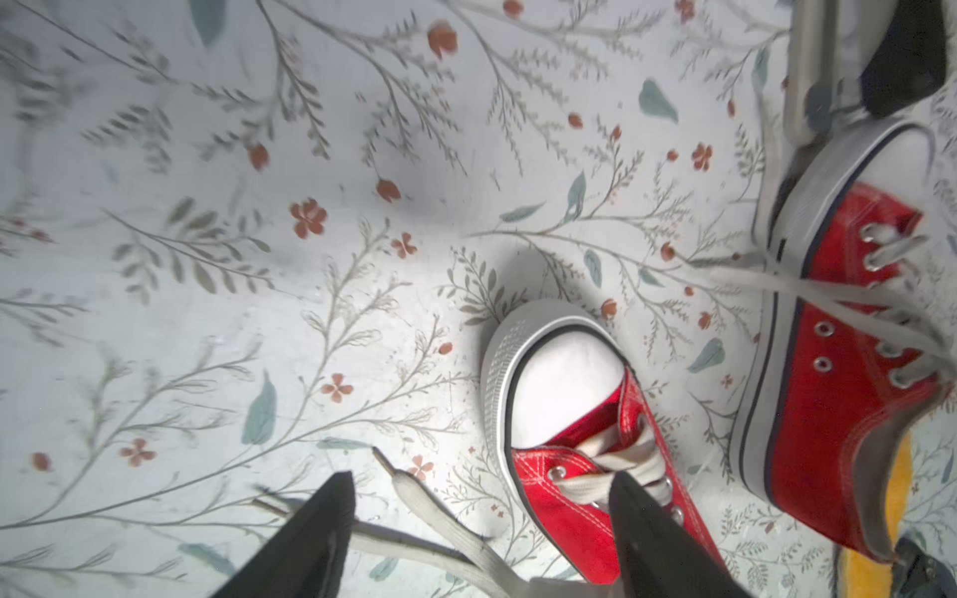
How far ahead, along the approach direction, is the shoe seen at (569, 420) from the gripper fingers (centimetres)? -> 5.6
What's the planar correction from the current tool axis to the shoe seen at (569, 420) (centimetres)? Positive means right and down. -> [+4.4, +3.2]
